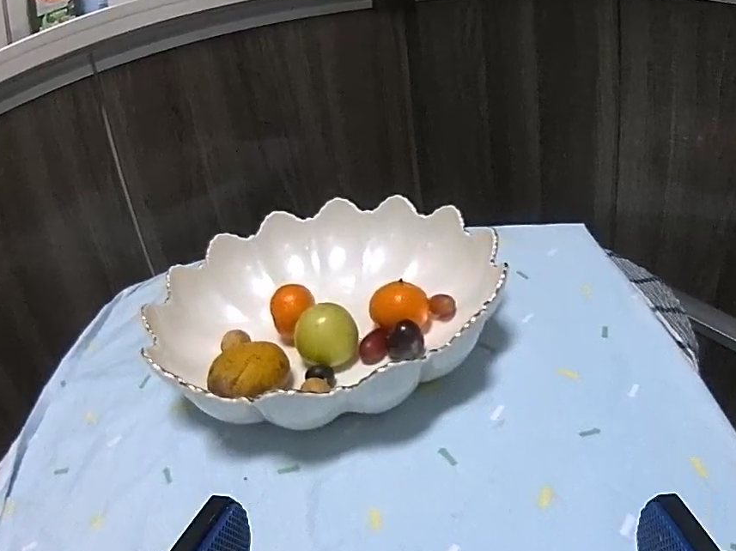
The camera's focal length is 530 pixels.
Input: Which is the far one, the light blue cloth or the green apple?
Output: The green apple
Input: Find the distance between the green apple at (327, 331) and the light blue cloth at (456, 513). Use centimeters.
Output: 16.1 centimetres
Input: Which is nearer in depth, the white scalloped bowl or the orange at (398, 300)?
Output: The orange
